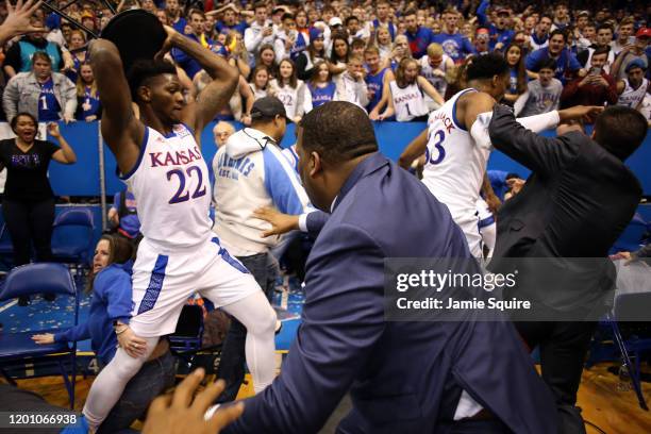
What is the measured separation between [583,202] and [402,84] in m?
5.12

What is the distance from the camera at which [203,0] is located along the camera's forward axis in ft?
35.3

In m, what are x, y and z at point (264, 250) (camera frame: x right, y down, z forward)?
(-0.39, 0.21, 3.46)

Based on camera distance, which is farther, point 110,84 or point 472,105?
point 472,105

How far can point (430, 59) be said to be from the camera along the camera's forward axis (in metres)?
7.81

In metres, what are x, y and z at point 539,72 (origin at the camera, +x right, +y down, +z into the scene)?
(3.07, -2.06, 7.71)

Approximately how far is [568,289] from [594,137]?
0.75 metres

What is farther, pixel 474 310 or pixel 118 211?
pixel 118 211

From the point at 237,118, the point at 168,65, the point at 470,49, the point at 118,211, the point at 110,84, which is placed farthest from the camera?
the point at 470,49

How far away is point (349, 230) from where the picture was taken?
129 centimetres

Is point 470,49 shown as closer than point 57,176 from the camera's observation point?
No

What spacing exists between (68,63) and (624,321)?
23.5ft

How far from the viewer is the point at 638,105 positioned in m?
7.88

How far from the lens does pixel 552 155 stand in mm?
2484

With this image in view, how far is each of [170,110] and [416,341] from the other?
1934 mm

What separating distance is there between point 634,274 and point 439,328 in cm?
328

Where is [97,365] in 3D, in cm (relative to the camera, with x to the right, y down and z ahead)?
(-167, 109, 396)

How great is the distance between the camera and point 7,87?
6.59 metres

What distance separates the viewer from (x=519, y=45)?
26.2ft

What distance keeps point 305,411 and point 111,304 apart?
5.83 ft

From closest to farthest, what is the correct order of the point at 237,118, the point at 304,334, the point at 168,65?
the point at 304,334, the point at 168,65, the point at 237,118

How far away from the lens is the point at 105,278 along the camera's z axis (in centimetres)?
296

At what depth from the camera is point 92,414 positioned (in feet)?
8.79
